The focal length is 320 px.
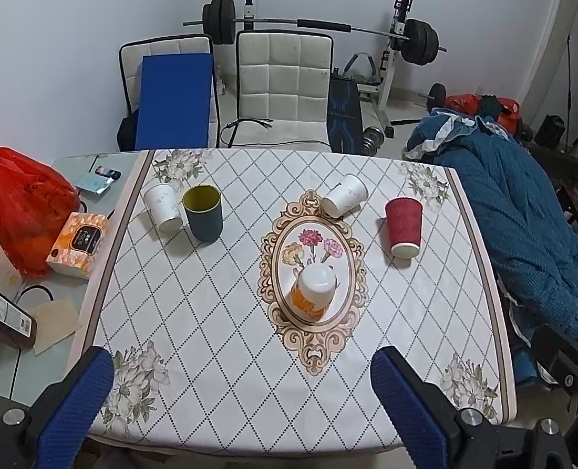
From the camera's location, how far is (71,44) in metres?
0.721

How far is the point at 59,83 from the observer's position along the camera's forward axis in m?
0.707

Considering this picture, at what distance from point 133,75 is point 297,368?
4.220ft

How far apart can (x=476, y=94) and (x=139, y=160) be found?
2.645 metres

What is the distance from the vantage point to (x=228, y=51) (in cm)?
197.1

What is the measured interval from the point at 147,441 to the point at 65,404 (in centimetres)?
46.7

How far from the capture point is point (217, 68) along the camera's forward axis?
2.111 m

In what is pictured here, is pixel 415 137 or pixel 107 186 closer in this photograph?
pixel 107 186

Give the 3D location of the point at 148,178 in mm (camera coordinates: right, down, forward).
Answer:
(-335, -142, 722)

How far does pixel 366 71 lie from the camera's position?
88.25 inches

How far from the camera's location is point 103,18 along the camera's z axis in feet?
2.820

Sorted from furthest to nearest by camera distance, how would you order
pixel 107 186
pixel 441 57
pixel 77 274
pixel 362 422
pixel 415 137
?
pixel 441 57 → pixel 415 137 → pixel 107 186 → pixel 77 274 → pixel 362 422

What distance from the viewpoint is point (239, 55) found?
1.155 metres

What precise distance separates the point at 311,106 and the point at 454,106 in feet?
4.890

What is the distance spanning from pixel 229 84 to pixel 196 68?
3.959ft

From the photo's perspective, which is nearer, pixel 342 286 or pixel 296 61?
pixel 342 286

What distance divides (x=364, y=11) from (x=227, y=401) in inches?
94.40

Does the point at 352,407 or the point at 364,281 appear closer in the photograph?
the point at 352,407

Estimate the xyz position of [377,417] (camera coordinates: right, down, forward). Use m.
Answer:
(0.157, 0.298, 0.462)

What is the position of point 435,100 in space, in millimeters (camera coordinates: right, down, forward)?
(1238, -1105, 2309)

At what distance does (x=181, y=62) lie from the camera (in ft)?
3.607

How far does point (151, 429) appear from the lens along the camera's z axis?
16.10 inches

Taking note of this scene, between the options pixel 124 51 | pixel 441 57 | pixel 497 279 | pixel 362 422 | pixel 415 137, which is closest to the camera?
pixel 362 422
